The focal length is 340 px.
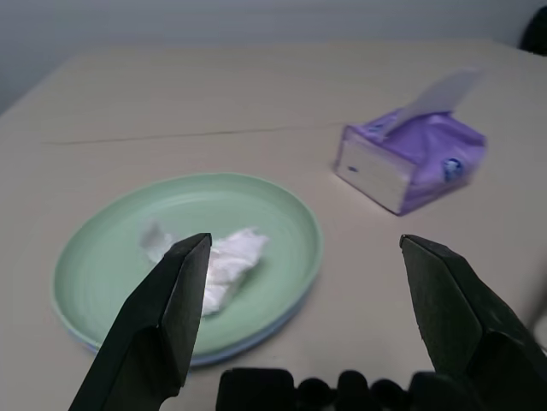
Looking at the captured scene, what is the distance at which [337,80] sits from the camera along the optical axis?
2.171 ft

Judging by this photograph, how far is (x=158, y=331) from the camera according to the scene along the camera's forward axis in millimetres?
75

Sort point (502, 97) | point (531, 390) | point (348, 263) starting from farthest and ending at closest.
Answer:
point (502, 97) → point (348, 263) → point (531, 390)

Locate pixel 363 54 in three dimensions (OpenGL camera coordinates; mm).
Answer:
(229, 384, -848)

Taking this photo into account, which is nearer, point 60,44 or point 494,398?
point 494,398

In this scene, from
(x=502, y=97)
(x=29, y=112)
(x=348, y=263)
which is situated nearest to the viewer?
(x=348, y=263)

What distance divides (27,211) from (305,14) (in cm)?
112.0

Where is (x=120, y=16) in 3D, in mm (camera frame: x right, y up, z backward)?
(-510, 626, -1104)

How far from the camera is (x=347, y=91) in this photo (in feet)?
2.017

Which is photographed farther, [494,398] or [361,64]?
[361,64]

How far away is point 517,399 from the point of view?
64mm

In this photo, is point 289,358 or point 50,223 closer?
point 289,358

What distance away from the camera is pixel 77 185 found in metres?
0.360

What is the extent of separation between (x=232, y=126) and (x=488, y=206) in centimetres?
33.6

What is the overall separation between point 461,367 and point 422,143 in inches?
10.81

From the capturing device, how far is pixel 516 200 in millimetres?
342

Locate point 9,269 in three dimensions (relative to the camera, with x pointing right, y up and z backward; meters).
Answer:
(-0.209, -0.051, -0.262)

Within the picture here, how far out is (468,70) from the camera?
299 millimetres

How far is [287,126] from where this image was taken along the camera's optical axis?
488mm

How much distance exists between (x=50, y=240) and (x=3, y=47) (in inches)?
50.16

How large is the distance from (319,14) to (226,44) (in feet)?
1.335

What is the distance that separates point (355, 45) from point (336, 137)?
1.996 feet

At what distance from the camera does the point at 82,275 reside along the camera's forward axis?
0.757 ft
